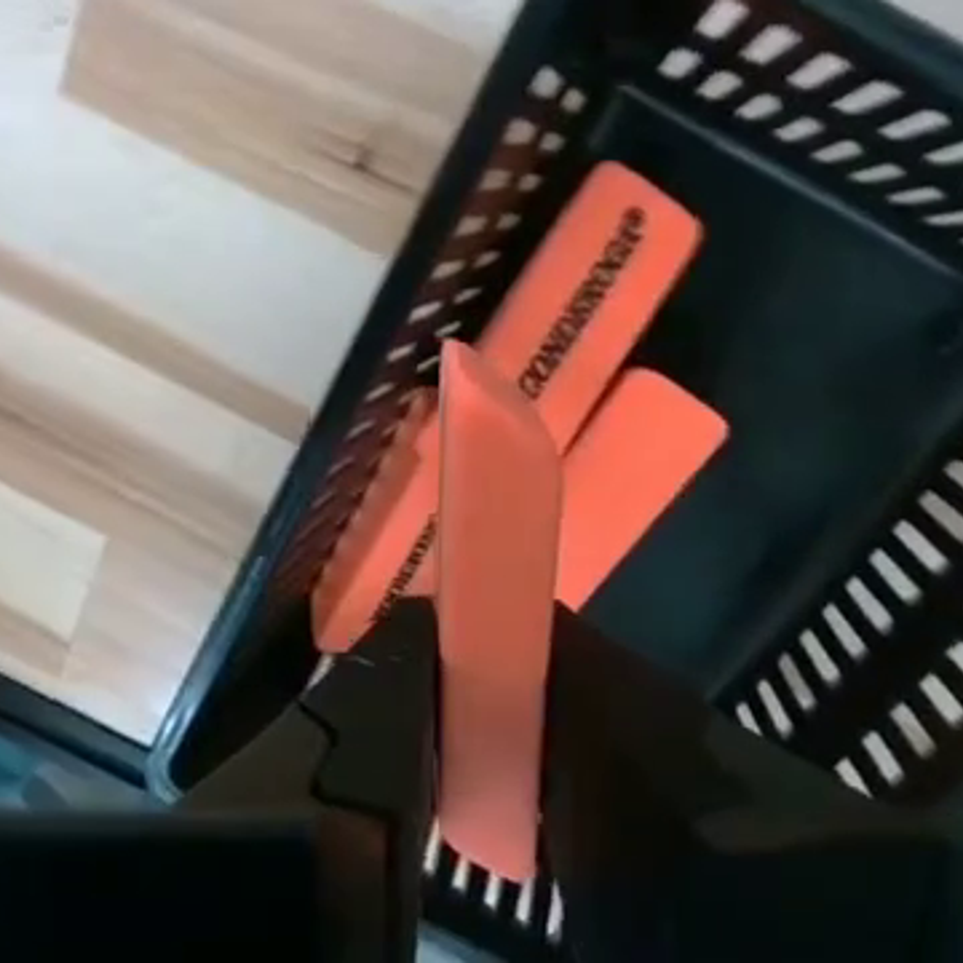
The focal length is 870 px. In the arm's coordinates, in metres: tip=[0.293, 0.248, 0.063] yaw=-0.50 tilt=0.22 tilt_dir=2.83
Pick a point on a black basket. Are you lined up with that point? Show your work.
Black basket: pixel (932, 458)
Where the gripper would land: (479, 630)
Offset right in the picture ≈ 0.072 m
Offset up in the picture ≈ 0.003 m
Picture right, in the arm's axes = (cos(yaw), sin(yaw)) = (cos(-0.50), sin(-0.50)) = (0.878, -0.479)
Picture up, in the arm's axes = (-sin(yaw), cos(yaw)) = (0.479, 0.878)
Move = offset right × picture right + offset up × picture up = 0.072 × (0.878, -0.479) + 0.003 × (0.479, 0.878) = (0.065, -0.032) m
Target = tip + move = (0.293, 0.248) + (0.065, -0.032) = (0.358, 0.216) m
Length of the move = √(0.065² + (-0.032)²) = 0.072 m
Lined up (within 0.02 m)? 0.072 ≥ 0.02, so no
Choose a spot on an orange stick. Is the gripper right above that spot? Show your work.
Orange stick: pixel (493, 603)
Where the gripper would land: (479, 630)
Offset right in the picture ≈ 0.003 m
Offset up in the picture ≈ 0.016 m
Picture right, in the arm's axes = (cos(yaw), sin(yaw)) = (cos(-0.50), sin(-0.50)) = (0.878, -0.479)
Picture up, in the arm's axes = (-sin(yaw), cos(yaw)) = (0.479, 0.878)
Move = offset right × picture right + offset up × picture up = 0.003 × (0.878, -0.479) + 0.016 × (0.479, 0.878) = (0.010, 0.013) m
Target = tip + move = (0.293, 0.248) + (0.010, 0.013) = (0.303, 0.261) m
Length of the move = √(0.010² + 0.013²) = 0.016 m
Lined up (within 0.02 m)? 0.016 < 0.02, so yes
